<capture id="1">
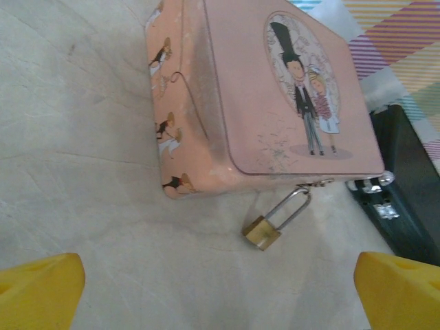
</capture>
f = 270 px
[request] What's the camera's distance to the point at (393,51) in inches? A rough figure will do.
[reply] 18 inches or so.
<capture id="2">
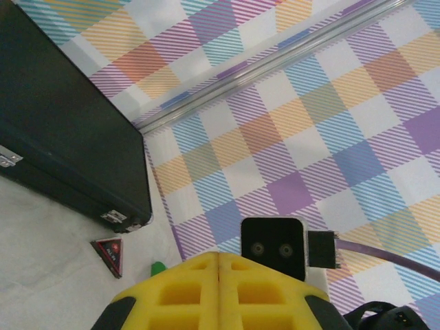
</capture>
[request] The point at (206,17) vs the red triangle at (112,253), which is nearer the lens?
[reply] Looks like the red triangle at (112,253).
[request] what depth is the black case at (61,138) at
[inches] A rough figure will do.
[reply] That's 12 inches.
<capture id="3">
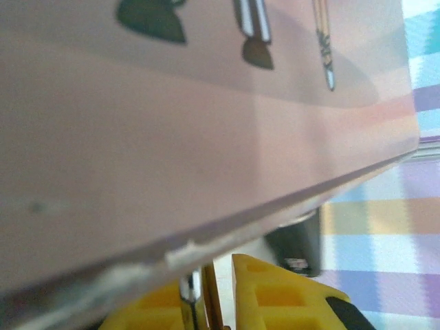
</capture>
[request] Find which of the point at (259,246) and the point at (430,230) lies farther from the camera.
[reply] It would be the point at (430,230).
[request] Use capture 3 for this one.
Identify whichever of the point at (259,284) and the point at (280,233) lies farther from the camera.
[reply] the point at (280,233)
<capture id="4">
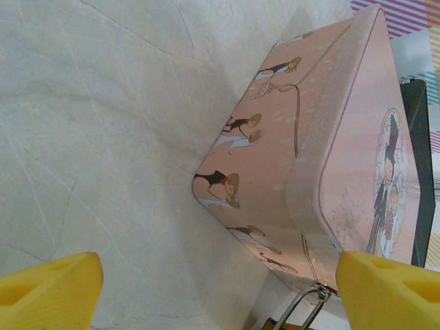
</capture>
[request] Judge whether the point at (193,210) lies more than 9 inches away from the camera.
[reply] no
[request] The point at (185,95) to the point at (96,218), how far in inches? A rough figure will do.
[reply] My estimate is 4 inches.
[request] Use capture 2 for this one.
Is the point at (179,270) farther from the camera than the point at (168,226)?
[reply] no
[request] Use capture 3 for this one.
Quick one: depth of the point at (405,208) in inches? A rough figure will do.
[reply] Around 26 inches.
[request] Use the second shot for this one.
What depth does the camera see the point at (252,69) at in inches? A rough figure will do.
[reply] 29 inches, roughly.
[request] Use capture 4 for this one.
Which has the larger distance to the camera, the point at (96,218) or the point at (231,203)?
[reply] My answer is the point at (231,203).
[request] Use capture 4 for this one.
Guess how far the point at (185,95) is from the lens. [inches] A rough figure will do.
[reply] Depth: 7 inches.
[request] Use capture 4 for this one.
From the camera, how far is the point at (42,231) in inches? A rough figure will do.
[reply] Estimated at 5 inches.
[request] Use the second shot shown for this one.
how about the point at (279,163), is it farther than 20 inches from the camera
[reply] yes
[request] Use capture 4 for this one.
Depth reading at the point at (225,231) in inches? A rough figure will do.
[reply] 8 inches from the camera.
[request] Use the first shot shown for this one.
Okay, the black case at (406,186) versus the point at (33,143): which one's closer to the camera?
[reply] The point at (33,143) is closer to the camera.
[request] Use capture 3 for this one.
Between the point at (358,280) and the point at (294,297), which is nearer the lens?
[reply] The point at (294,297) is the nearer one.
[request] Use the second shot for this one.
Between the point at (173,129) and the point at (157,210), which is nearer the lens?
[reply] It looks like the point at (157,210) is nearer.
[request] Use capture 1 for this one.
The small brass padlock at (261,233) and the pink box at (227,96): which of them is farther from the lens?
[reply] The small brass padlock is deeper.
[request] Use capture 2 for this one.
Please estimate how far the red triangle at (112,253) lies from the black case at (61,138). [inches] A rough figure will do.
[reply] Close to 7 inches.
